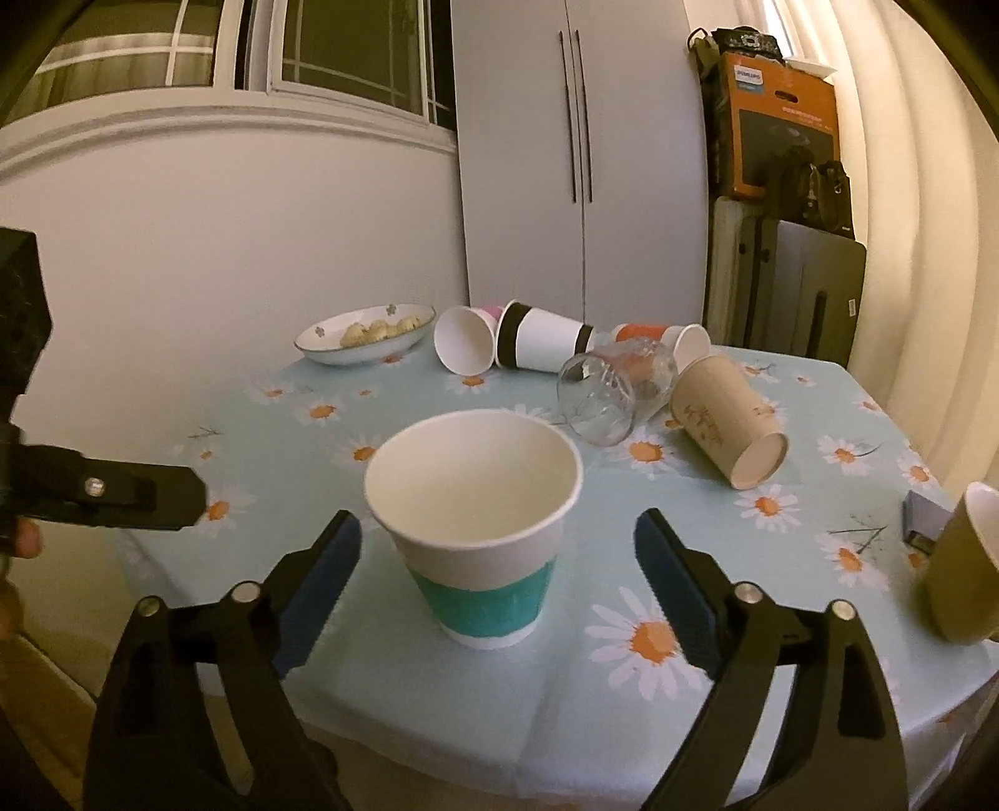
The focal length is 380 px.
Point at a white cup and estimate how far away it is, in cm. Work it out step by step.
Position in the image: (466, 330)
Edge pixels: (462, 375), (467, 307)
Apparent size = √((467 − 462)² + (375 − 307)²) = 68 px
True size ≈ 7.4 cm
Depth = focal length × true size / apparent size = 380 × 7.4 / 68 = 41.4 cm
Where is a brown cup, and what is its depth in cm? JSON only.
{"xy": [719, 409], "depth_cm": 22.9}
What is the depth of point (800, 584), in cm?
15.0
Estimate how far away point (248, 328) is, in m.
0.666
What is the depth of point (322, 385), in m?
0.425
